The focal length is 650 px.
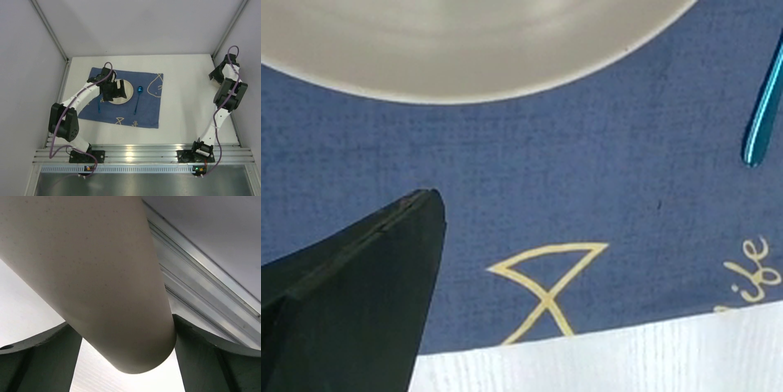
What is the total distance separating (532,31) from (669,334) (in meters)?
0.180

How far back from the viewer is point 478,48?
0.660 ft

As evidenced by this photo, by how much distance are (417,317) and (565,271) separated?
0.473 ft

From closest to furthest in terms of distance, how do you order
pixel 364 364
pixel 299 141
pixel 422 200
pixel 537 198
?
pixel 364 364
pixel 422 200
pixel 299 141
pixel 537 198

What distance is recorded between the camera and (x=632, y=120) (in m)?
0.242

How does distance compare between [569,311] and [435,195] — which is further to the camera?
[569,311]

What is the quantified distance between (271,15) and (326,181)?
2.61 inches

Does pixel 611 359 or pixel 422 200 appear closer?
pixel 422 200

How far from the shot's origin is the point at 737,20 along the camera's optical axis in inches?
8.94

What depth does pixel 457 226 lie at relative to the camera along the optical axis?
0.253m

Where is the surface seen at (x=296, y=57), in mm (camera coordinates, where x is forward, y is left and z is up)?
(182, 60, 38)

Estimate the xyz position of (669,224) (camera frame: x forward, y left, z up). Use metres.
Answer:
(0.277, -0.064, -0.013)

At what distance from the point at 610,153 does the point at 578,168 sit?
0.53 inches

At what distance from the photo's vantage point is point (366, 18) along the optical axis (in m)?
0.191

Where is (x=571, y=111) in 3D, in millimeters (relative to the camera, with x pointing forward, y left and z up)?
(235, -18, 30)

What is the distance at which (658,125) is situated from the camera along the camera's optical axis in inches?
9.71

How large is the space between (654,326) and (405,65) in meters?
0.183

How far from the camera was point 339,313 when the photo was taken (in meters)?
0.105

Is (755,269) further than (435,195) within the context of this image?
Yes

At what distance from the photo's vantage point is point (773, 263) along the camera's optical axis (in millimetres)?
304

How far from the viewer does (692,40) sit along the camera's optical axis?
227 mm

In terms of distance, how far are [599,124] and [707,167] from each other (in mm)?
56

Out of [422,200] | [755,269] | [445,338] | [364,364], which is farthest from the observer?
[755,269]
